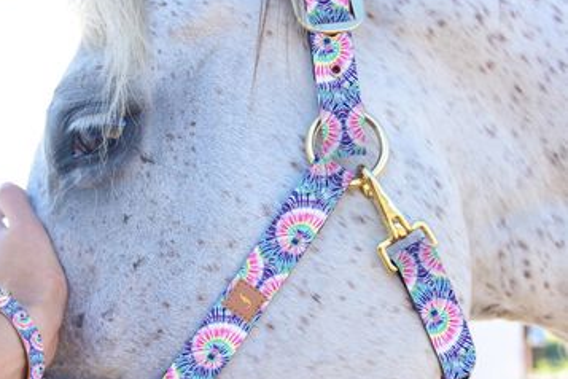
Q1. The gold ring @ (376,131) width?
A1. Approximately 5.7 centimeters.

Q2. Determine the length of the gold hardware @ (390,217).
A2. Best guess, 7.5 centimeters.

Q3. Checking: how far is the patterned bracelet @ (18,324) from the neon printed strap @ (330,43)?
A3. Best guess: 28.7 centimeters.

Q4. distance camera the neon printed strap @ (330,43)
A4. It's about 85.1 centimeters away.

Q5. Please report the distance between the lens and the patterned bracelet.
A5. Approximately 80.2 centimeters.

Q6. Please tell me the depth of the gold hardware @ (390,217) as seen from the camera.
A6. 83.0 centimeters.

